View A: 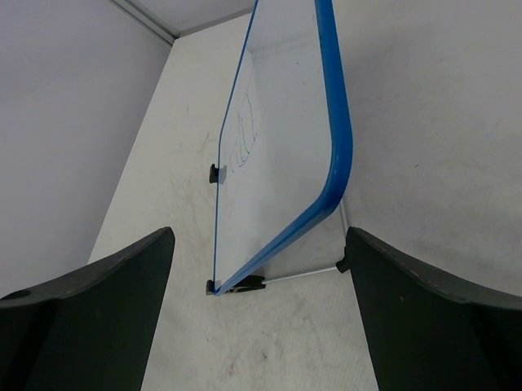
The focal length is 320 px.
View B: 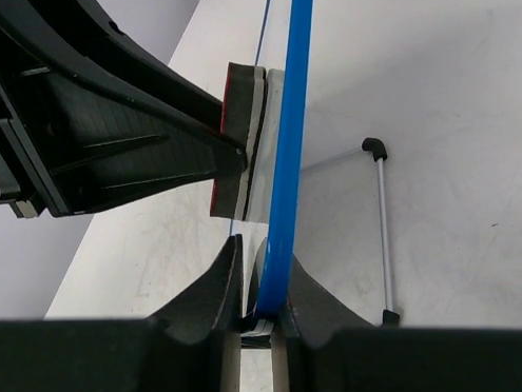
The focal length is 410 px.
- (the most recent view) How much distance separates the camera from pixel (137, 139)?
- 17.9 cm or so.
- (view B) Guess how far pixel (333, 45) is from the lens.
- Approximately 42.5 cm.
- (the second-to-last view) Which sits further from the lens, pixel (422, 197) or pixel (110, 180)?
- Pixel (110, 180).
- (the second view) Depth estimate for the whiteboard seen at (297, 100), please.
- About 9.7 cm.
